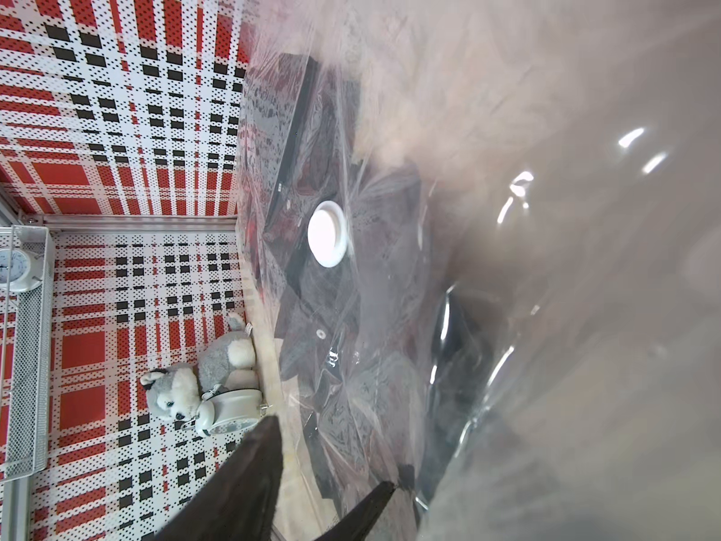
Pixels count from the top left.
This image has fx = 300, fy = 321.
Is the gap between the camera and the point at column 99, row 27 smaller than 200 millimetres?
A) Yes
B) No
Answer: B)
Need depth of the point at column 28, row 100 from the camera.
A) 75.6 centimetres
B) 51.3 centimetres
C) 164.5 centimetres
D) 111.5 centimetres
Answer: B)
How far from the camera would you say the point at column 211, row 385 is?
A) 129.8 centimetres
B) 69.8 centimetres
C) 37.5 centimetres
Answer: B)
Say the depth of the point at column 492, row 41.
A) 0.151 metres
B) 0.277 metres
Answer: A)
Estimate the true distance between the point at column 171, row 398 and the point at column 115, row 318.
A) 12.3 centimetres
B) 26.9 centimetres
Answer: B)
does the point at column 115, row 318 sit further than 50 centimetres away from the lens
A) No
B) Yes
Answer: B)
